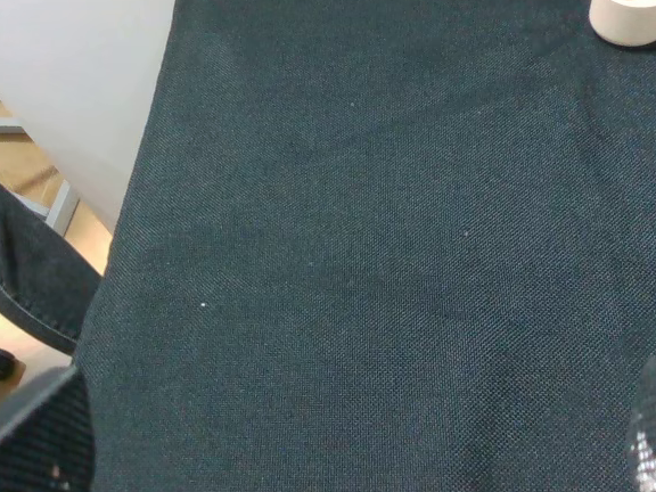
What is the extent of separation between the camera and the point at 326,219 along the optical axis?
41.8 centimetres

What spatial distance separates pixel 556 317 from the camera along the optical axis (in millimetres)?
367

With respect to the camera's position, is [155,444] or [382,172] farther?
[382,172]

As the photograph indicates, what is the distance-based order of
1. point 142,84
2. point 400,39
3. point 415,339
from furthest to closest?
point 142,84, point 400,39, point 415,339

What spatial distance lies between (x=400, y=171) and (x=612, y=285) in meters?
0.138

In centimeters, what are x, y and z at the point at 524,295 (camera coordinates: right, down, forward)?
(10.6, 2.7, 37.6)

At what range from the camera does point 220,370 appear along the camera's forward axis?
37.6 cm

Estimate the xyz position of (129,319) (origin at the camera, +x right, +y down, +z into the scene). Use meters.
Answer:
(-0.114, 0.042, 0.399)

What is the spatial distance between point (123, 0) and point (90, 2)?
0.106 feet

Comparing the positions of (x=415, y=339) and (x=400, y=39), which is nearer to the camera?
(x=415, y=339)

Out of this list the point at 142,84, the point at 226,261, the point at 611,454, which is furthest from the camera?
the point at 142,84

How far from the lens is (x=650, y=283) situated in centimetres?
37.1

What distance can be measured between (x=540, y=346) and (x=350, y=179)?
0.151m

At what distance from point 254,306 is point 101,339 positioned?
3.46 inches

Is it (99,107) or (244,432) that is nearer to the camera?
(244,432)

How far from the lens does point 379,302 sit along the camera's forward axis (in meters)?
0.384

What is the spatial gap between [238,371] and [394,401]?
0.085m

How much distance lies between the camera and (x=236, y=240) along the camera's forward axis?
41.8 cm

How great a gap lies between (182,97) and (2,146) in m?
1.076

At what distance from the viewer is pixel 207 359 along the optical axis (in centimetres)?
38.0

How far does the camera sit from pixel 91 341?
39.6 cm

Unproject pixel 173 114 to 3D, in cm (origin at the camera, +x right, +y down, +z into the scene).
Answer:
(-10.6, -9.1, 47.8)

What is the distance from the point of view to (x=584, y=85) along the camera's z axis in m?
0.445
